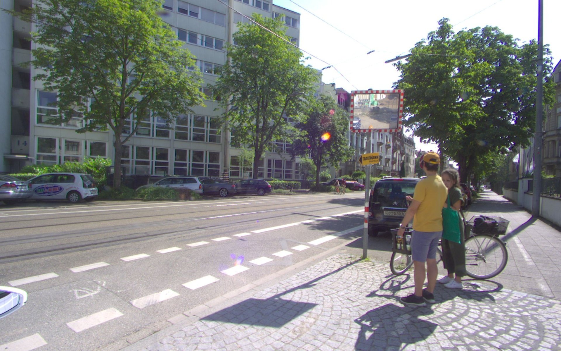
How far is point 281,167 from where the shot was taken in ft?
155

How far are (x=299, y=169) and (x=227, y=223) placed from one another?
37467 mm

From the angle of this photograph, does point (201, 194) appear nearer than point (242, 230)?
No

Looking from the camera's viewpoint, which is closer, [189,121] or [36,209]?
[36,209]

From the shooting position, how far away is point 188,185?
19.7m

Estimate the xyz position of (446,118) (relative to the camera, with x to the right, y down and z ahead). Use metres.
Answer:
(7.60, -2.75, 13.16)

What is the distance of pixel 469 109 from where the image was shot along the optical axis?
13293 mm

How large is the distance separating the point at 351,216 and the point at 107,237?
9067 mm

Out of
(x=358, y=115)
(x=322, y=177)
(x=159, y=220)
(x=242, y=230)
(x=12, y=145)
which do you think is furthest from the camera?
(x=322, y=177)

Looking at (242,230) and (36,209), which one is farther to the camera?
(36,209)

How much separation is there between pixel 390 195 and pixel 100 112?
58.2 ft

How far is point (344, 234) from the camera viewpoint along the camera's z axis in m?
8.53

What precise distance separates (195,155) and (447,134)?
26817mm

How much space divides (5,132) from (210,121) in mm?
16963

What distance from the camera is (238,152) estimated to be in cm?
3781

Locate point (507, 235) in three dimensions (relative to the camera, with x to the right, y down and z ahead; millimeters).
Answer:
(3316, 760, 4196)

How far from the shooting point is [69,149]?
28.8 metres

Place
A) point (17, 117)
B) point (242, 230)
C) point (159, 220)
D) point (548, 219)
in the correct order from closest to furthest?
point (242, 230), point (159, 220), point (548, 219), point (17, 117)

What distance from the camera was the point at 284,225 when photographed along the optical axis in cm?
926

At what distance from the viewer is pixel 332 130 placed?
36645 mm

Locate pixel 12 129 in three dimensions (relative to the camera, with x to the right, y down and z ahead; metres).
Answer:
(-21.97, -4.03, 23.47)

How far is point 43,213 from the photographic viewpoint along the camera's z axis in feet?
33.7

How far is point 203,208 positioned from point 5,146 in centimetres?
2024
